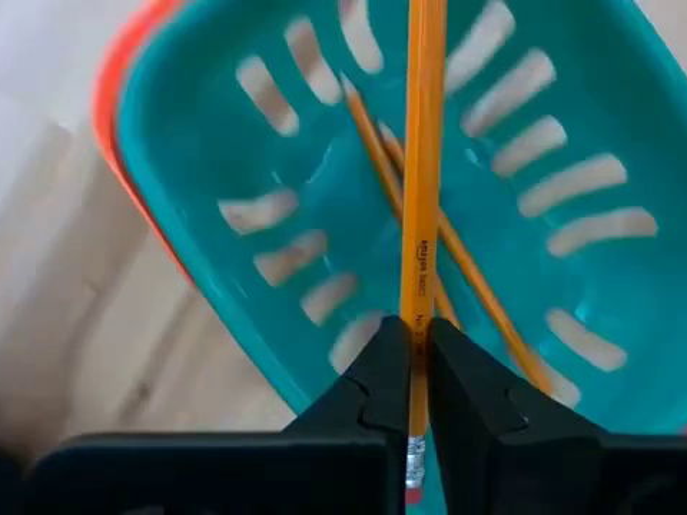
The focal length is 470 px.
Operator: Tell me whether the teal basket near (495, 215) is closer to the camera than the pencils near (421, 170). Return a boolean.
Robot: False
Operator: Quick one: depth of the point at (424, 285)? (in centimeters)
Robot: 9.8 cm from the camera.
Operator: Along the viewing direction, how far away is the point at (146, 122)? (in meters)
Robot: Around 0.154 m.
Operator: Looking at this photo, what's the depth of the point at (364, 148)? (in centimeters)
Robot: Its depth is about 23.5 cm.
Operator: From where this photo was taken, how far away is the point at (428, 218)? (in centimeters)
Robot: About 9.7 cm.
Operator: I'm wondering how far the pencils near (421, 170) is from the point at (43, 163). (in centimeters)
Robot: Roughly 22.5 cm in a straight line.
